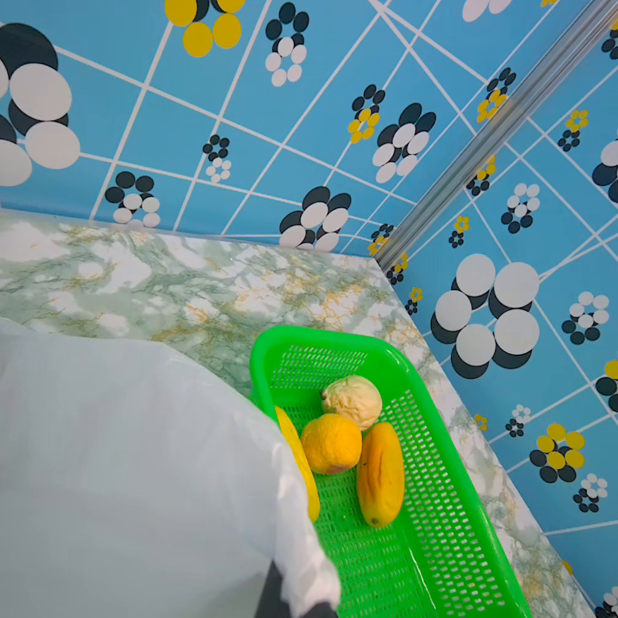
Jaw opening for the yellow fruit located at [382, 464]?

Roughly 56 millimeters.

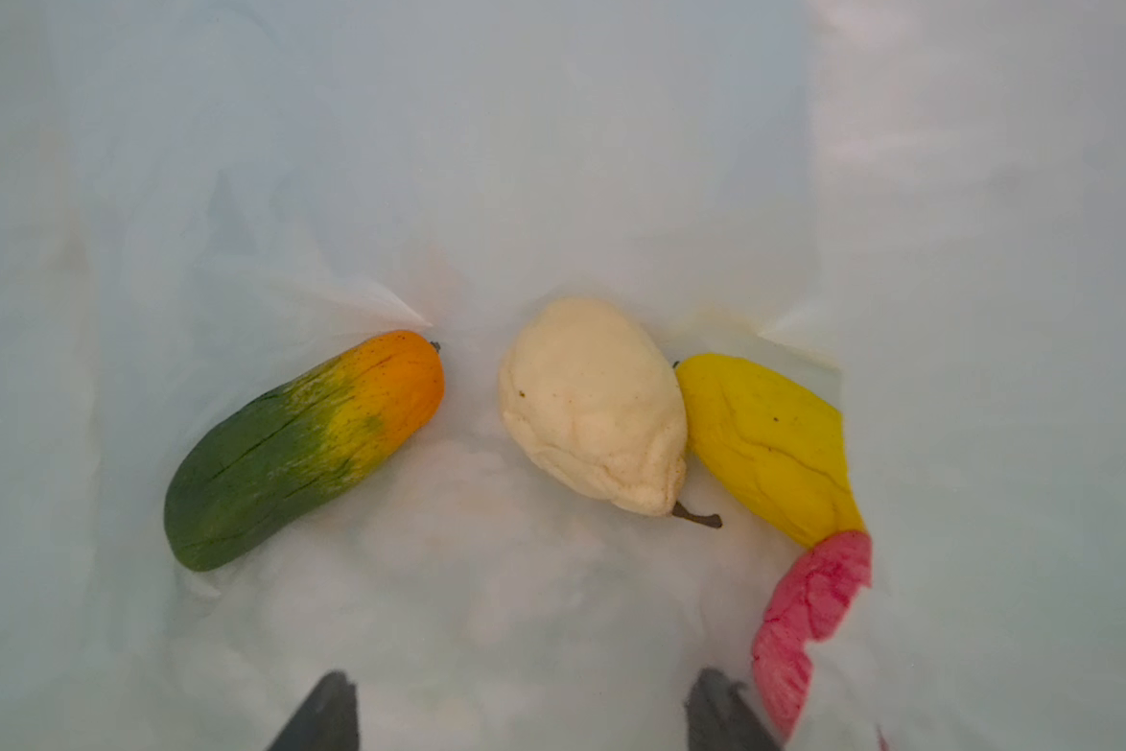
Jaw opening for the fruit located at [318, 432]?

Roughly 50 millimeters.

